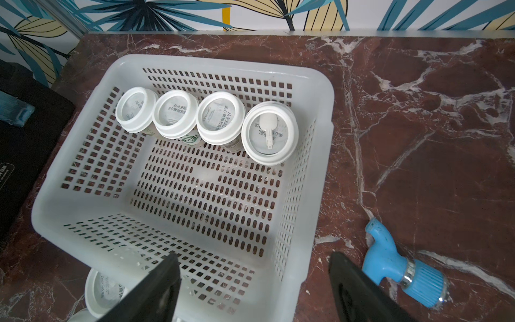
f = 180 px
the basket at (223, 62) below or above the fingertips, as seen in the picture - Above
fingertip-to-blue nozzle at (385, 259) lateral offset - Right: 6 in
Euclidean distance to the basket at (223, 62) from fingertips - 9 in
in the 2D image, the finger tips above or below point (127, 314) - Above
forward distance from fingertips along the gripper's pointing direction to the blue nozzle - 3 in
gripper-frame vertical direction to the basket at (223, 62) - Up
